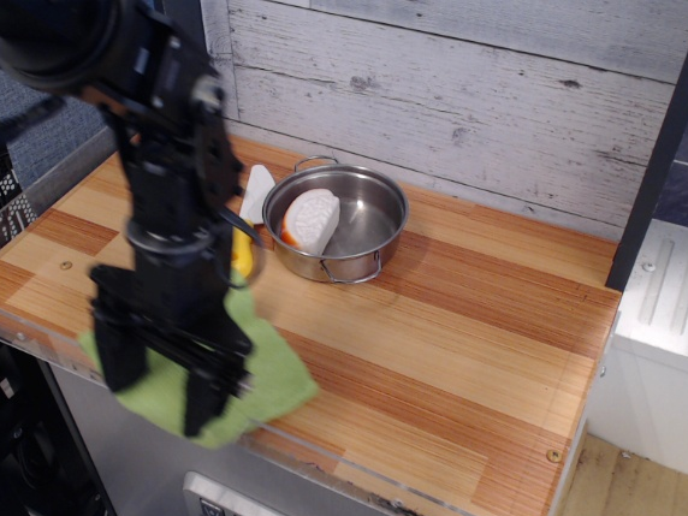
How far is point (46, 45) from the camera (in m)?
0.217
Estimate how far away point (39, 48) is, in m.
0.218
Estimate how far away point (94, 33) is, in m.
0.214
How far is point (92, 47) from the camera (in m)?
0.216
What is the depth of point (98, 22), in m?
0.214
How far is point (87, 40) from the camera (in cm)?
21.4
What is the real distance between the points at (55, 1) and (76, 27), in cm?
1.1
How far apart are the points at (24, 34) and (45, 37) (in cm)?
0.6
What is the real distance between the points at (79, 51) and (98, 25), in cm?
0.9
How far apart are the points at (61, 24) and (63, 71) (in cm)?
1.8
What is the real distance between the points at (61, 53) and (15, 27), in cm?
1.5
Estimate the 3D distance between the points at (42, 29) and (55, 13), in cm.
0.6
